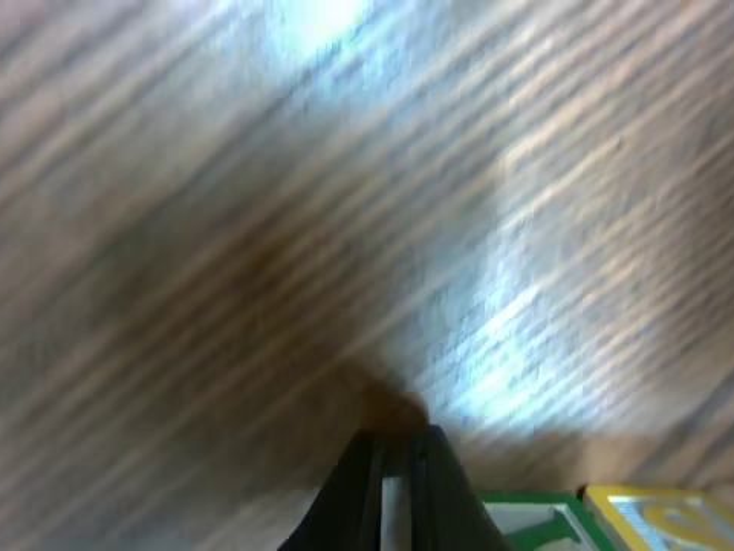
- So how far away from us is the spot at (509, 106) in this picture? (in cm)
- It's 8.3 cm away.
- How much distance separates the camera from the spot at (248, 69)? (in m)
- 0.079 m, roughly.
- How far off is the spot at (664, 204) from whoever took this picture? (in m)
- I'd estimate 0.089 m.
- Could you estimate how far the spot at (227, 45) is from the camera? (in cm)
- 7.8 cm from the camera.
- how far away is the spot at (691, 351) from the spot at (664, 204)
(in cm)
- Around 3.1 cm, point to point.
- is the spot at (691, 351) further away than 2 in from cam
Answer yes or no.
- Yes.
